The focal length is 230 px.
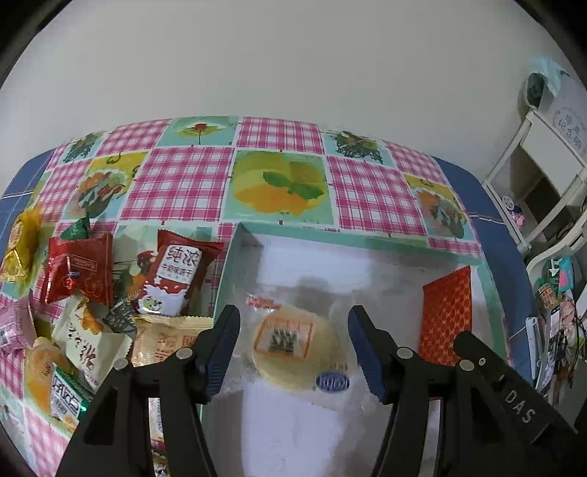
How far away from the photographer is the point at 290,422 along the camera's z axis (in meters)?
0.13

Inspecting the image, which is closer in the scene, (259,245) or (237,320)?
(237,320)

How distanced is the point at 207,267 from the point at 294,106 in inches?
11.20

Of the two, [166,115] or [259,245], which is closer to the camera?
[259,245]

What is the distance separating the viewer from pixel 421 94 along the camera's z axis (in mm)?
275

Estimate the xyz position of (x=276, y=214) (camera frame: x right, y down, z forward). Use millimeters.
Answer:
(-16, -38, 226)

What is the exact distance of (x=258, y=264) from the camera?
0.639 feet

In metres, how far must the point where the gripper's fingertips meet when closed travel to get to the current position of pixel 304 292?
0.06

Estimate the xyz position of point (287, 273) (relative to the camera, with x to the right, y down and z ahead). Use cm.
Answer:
(-0.5, 1.9, 19.5)

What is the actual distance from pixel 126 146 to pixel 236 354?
13.12 inches

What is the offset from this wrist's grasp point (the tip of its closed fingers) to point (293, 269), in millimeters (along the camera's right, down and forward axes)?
(1, -19, 67)

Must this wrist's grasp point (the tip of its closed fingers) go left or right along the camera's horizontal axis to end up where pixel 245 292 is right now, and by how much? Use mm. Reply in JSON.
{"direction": "left", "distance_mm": 37}

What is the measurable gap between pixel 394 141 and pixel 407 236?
0.23 m

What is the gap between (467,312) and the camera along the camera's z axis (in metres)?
0.13

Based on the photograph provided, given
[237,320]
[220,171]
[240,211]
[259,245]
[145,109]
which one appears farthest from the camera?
[145,109]

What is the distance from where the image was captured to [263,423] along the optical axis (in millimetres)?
127

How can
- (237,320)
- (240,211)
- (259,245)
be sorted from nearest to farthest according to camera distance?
(237,320) → (259,245) → (240,211)

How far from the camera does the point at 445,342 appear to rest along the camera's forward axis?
0.14 metres

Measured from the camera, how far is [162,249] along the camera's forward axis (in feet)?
0.54

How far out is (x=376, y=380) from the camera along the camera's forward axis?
0.229 feet

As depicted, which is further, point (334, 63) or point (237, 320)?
point (334, 63)

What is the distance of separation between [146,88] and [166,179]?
200 mm

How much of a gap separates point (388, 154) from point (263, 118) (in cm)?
21.3

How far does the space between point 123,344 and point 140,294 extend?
0.158ft

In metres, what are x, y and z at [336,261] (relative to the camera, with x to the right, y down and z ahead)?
(0.041, 0.009, 0.207)

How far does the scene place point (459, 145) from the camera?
1.161 feet

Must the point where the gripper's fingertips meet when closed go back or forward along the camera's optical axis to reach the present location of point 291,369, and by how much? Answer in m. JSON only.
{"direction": "back", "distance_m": 0.022}
